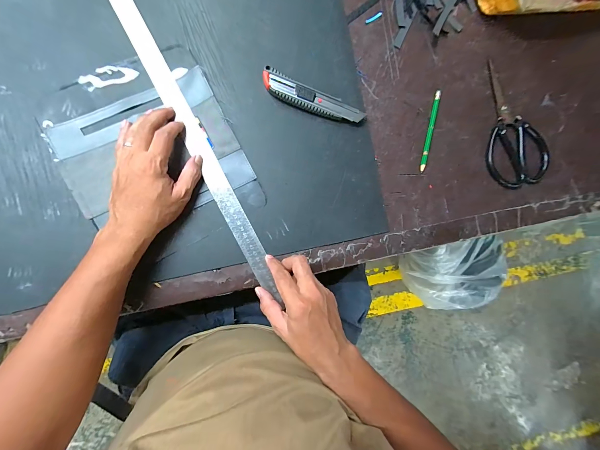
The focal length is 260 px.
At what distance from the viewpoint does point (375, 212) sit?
0.408 meters

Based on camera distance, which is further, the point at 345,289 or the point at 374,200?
the point at 345,289

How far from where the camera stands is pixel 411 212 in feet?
1.361

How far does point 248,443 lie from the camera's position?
0.239m

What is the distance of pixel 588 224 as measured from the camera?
38.47 inches

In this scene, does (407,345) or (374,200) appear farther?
(407,345)

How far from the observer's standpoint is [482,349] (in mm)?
1304

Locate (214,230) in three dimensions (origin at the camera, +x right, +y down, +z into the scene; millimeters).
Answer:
(-120, 8, 366)

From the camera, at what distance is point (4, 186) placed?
332 mm

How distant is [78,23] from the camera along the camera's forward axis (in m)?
0.351

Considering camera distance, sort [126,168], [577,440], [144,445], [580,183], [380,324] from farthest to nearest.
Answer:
[577,440]
[380,324]
[580,183]
[126,168]
[144,445]

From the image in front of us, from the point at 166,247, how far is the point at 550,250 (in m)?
1.847

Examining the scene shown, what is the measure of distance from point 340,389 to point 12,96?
0.558 m

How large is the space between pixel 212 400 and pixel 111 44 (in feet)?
1.524

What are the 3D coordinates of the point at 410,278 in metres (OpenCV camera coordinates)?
(0.487, 0.239, 1.153)

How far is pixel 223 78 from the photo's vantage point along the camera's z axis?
0.374 m

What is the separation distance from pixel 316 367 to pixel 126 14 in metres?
0.537

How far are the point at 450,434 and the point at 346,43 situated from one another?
173.6cm

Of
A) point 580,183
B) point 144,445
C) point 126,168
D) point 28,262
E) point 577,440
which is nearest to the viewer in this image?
point 144,445

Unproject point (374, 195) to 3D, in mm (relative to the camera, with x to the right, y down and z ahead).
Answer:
(117, -47, 409)

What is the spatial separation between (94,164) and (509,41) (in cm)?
69.4

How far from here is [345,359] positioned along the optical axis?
324mm
